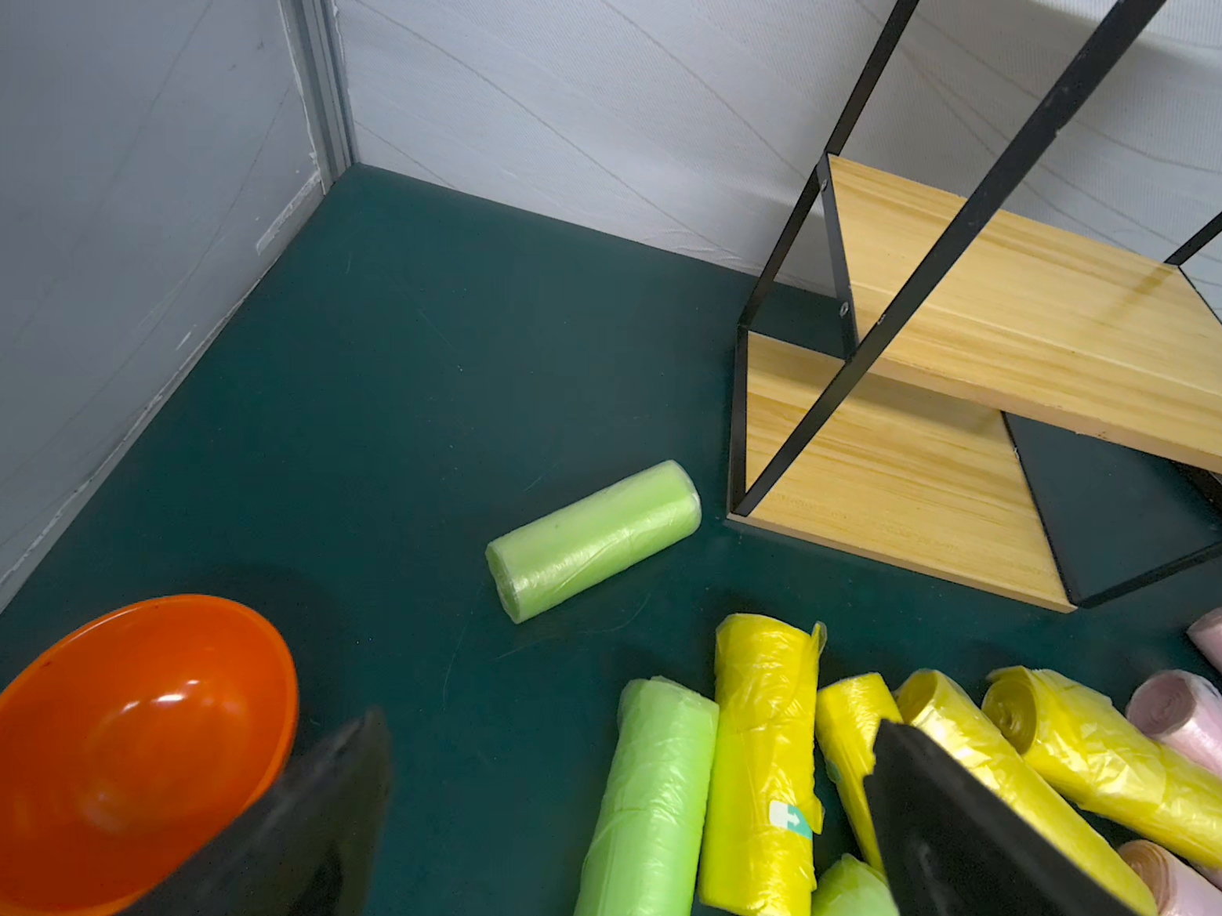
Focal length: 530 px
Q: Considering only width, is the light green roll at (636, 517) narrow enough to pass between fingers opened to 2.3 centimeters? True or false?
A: False.
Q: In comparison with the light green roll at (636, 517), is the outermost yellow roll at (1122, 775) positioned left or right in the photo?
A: Right.
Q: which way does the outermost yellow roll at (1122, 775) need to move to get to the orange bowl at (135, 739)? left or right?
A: Left.
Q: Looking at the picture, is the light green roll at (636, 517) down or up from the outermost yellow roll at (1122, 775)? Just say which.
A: Up.
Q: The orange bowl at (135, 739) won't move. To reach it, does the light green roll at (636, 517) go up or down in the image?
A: Down.
